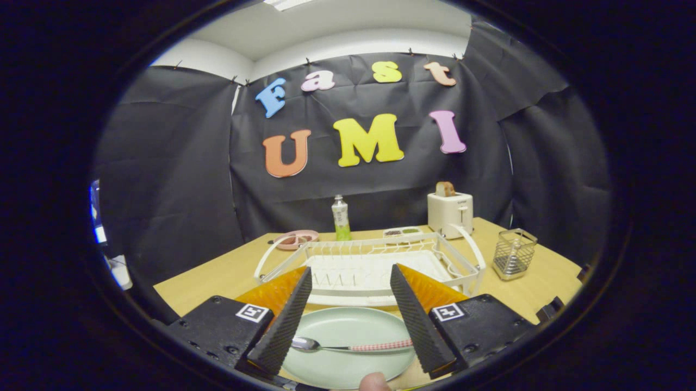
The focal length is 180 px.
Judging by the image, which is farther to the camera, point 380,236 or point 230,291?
point 380,236

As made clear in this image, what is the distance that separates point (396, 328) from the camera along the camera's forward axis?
17.5 cm

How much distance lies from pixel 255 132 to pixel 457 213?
1.19 meters

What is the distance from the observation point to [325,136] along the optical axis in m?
0.89

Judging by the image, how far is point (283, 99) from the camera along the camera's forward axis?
0.89 meters

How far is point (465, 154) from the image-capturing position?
2.734ft

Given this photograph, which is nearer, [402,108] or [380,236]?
[380,236]

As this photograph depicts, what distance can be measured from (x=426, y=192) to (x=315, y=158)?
0.63 m

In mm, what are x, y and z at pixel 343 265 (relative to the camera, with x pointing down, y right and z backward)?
(200, -26, -442)

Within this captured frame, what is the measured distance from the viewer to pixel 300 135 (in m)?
0.90

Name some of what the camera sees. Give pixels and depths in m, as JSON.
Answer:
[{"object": "toaster", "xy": [451, 213], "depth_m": 0.524}, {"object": "white dish rack", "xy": [369, 265], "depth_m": 0.426}, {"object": "green bottle", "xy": [340, 218], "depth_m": 0.647}, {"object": "pink dish", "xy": [296, 239], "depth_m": 0.746}, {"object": "wooden table", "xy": [217, 276], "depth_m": 0.346}, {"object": "pale green plate", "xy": [349, 327], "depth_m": 0.191}]

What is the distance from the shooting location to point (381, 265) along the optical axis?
41.8 cm

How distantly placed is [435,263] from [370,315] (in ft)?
0.82

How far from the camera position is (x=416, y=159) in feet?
2.83

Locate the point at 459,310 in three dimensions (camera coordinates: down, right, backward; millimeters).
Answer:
(61, 52, -55)

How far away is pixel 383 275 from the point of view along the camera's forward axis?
0.37 metres

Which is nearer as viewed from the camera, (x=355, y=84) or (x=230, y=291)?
(x=230, y=291)

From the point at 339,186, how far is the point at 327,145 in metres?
0.26
